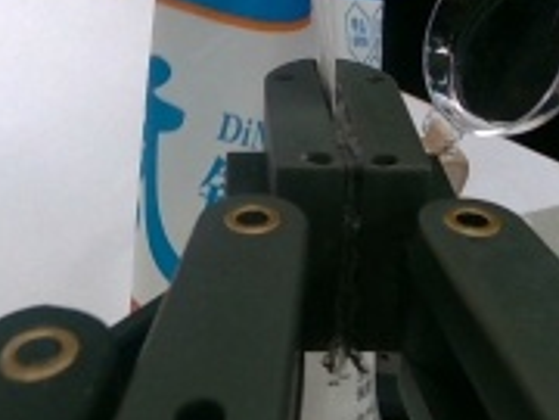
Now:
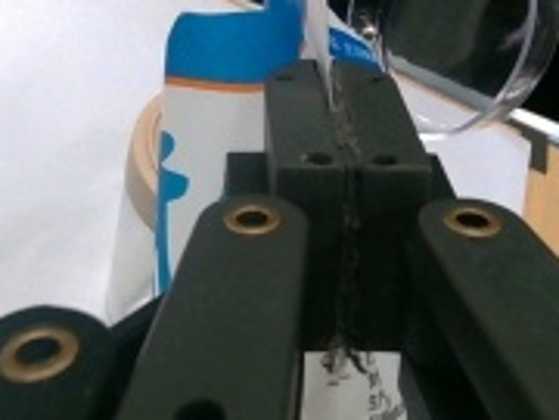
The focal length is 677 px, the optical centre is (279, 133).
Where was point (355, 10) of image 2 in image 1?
[431, 39]
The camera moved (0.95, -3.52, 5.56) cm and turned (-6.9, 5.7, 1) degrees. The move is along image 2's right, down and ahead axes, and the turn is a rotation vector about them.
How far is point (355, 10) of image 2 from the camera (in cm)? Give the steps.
Same point in image 1: (431, 39)
Lens distortion: small
Without the rotation = (431, 39) rotated by (6.9, -5.7, -1) degrees = (362, -46)
Parallax in y = -46 − 10 = -56 px
Pixels from centre = -46 − 133 = -179 px
Depth = (focal length × move down − pixels from centre × move ahead) ÷ parallax = (677 × (-3.52) − (-179) × 5.56) ÷ (-56) = (-2383.04 − (-995.24)) ÷ (-56) = -1387.8 ÷ (-56) = 24.8 cm
